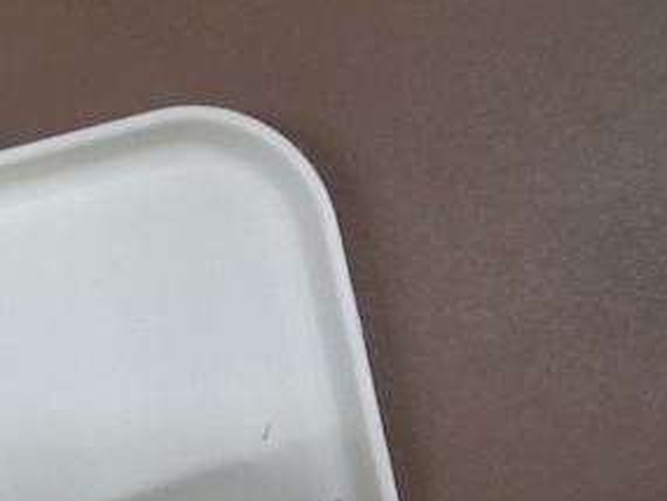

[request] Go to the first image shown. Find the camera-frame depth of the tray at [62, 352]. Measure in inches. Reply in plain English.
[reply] Estimated at 8.1in.
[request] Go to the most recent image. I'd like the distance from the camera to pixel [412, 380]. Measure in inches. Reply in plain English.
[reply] Maybe 8.2in.
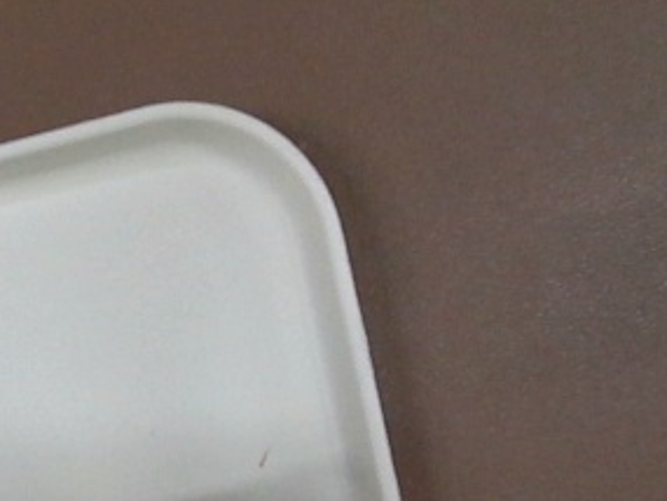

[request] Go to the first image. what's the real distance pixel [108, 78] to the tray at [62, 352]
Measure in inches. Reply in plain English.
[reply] Roughly 2.6in.
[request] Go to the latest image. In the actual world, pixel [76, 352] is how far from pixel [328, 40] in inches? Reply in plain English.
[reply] Looks like 3.4in.
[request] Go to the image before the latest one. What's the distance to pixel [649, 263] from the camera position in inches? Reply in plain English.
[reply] Looks like 8.4in.
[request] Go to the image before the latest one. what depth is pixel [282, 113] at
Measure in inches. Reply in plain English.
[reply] The depth is 8.6in.
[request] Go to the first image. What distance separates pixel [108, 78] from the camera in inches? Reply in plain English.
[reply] Its depth is about 8.6in.
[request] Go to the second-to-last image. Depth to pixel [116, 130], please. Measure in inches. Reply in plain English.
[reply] The camera is 8.1in from pixel [116, 130].
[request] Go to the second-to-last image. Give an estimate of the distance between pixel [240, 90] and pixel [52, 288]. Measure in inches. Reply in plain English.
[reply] Straight line: 2.5in.
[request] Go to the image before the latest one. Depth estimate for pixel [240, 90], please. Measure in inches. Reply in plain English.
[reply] Looks like 8.6in.
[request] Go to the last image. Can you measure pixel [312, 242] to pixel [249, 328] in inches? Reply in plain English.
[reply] Around 0.9in, point to point.
